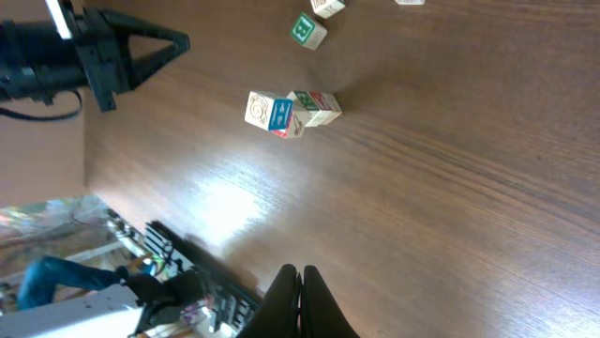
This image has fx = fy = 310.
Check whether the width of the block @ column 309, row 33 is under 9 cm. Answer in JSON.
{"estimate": true}

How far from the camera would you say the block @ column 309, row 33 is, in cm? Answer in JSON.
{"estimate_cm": 38.0}

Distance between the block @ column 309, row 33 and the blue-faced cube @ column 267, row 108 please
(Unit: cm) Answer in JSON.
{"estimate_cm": 15.9}

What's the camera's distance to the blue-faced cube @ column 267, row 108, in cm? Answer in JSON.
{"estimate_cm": 27.8}

